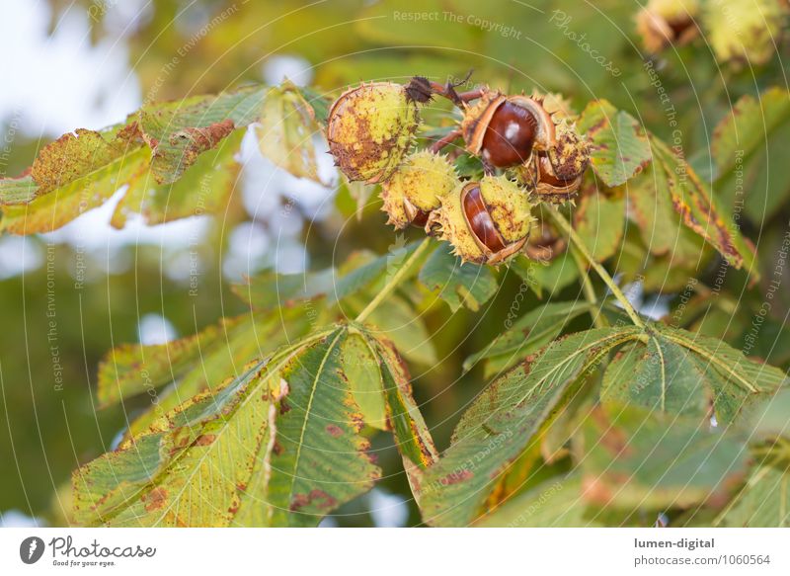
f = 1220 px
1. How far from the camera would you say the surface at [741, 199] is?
Roughly 84.0cm
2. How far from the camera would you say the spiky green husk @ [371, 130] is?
Roughly 60.3cm
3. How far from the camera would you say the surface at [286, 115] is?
Roughly 74.2cm
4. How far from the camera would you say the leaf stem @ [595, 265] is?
Roughly 66.9cm
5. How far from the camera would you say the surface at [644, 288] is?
Roughly 85.2cm
